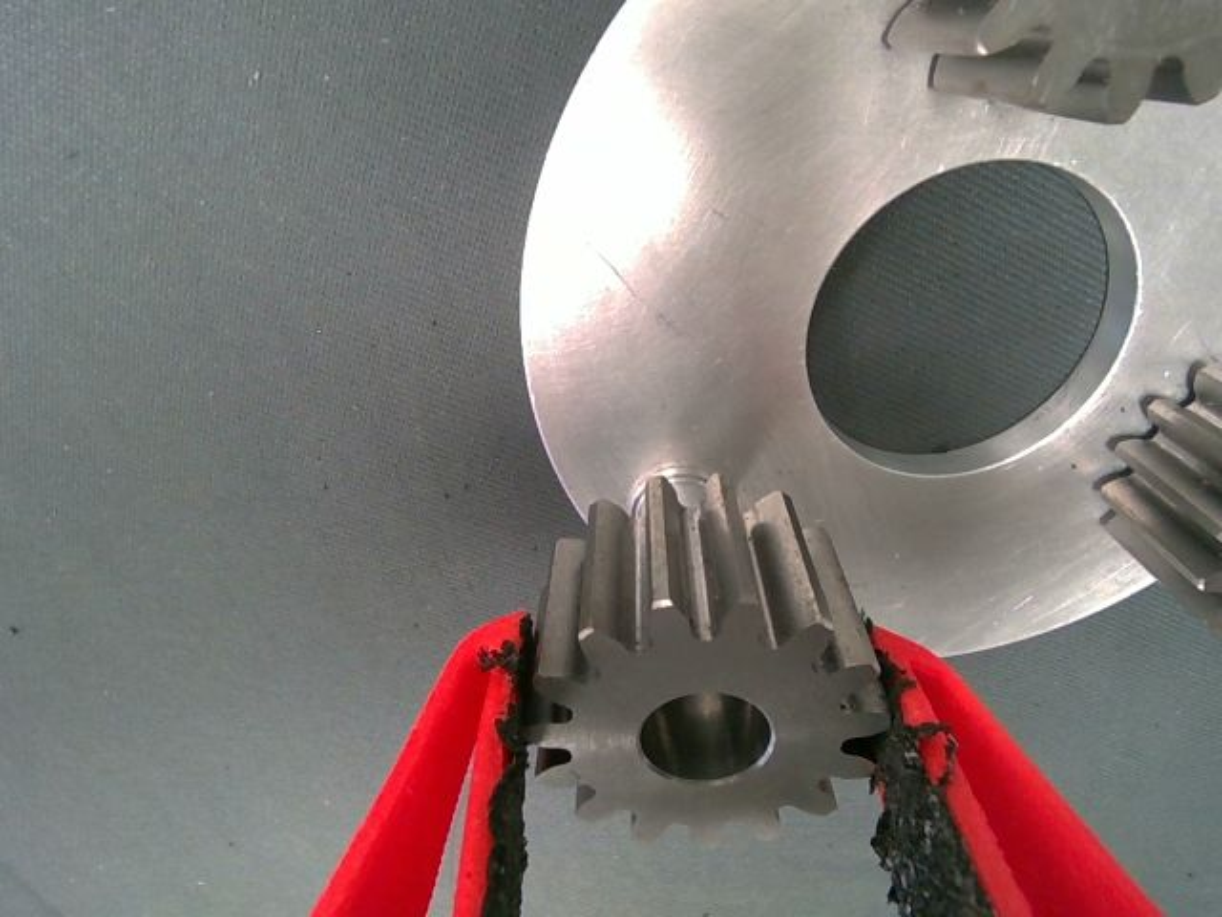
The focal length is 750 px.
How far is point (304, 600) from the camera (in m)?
0.148
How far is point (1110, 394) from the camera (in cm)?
12.4
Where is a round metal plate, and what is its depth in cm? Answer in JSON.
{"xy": [736, 134], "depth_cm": 10.2}
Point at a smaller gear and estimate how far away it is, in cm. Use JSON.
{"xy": [707, 667], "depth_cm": 7.9}
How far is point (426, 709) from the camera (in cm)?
7.7
